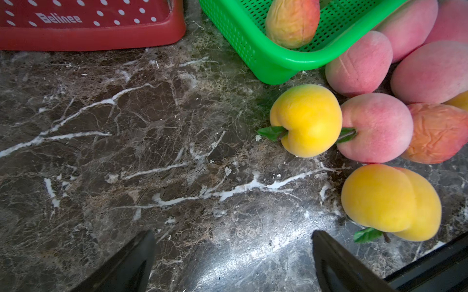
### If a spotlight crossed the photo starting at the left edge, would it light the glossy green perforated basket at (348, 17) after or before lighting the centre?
after

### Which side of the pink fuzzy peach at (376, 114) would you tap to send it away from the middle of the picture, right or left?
left

